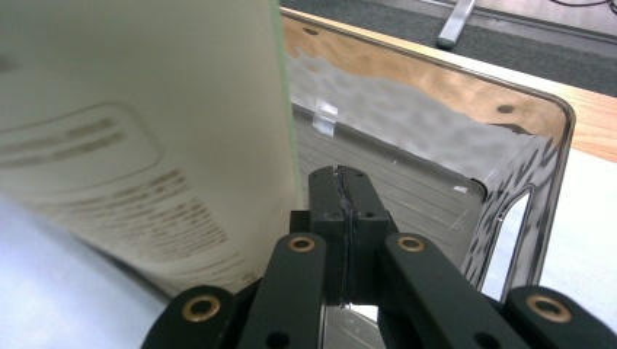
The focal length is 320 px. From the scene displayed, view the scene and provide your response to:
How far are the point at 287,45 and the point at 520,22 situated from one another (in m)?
1.46

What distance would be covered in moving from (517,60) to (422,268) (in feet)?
4.54

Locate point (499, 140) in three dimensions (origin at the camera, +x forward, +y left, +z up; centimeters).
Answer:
(17.0, -10.4, 1.8)

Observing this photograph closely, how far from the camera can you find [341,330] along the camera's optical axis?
0.533 feet

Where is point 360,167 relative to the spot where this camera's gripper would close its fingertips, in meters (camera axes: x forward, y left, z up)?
(0.100, -0.026, 0.011)

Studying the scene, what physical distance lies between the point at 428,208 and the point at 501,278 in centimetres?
5.3

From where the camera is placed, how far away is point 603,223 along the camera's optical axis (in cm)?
18.6

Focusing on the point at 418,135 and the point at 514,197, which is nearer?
the point at 514,197

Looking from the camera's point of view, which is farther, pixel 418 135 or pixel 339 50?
pixel 418 135

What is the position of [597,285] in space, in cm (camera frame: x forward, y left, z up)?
(16.9, -15.5, -6.0)

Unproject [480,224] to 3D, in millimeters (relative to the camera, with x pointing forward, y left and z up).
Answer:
(180, -99, -29)

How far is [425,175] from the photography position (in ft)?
0.68

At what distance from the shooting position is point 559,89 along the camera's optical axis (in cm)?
26.3

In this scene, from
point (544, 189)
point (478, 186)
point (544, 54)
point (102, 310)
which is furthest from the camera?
point (544, 54)

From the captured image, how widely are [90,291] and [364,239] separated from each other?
0.583ft

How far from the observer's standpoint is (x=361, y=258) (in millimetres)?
81

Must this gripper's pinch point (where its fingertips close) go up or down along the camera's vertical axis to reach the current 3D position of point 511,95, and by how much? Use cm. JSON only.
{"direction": "up", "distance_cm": 4.4}

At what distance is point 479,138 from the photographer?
177mm

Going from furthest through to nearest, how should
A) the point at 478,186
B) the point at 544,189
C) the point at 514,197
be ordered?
the point at 478,186 → the point at 514,197 → the point at 544,189

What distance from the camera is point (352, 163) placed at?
8.45 inches

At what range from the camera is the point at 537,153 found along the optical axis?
14.6cm

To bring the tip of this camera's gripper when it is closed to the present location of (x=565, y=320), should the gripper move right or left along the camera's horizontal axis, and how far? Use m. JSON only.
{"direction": "right", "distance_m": 0.034}

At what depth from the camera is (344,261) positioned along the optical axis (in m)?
0.08

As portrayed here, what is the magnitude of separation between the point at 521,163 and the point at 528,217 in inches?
2.03

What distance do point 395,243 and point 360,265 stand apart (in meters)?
0.01

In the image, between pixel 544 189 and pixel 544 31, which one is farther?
pixel 544 31

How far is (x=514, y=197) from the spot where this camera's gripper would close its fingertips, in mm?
98
